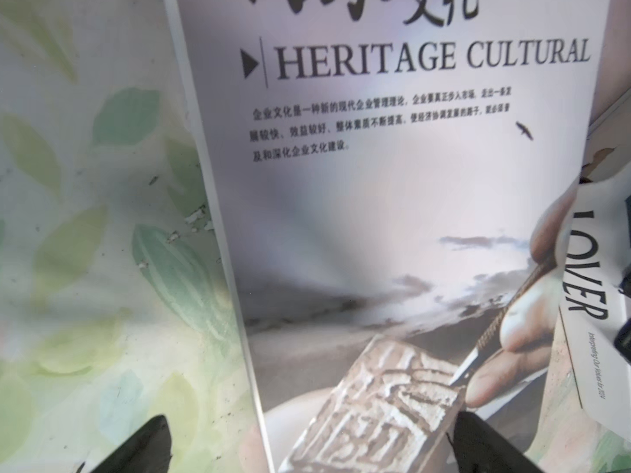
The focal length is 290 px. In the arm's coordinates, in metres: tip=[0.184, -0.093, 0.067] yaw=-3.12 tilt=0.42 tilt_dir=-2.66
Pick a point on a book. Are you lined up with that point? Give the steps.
Book: pixel (389, 99)
Where the gripper would land: (290, 388)
Offset right in the picture ≈ 0.036 m
Offset up in the picture ≈ 0.095 m
Picture right, in the arm's axes = (cos(yaw), sin(yaw)) = (cos(-3.12), sin(-3.12)) = (-1.000, -0.022)
Picture up, in the arm's axes = (-sin(yaw), cos(yaw)) = (0.022, -1.000)
Move = offset right * picture right + offset up * picture up = 0.036 * (-1.000, -0.022) + 0.095 * (0.022, -1.000) = (-0.034, -0.096) m
Target = tip + move = (0.184, -0.093) + (-0.034, -0.096) = (0.150, -0.189) m
Length of the move = sqrt((-0.034)^2 + (-0.096)^2) = 0.102 m
Lined up (within 0.02 m)? 0.102 >= 0.02, so no
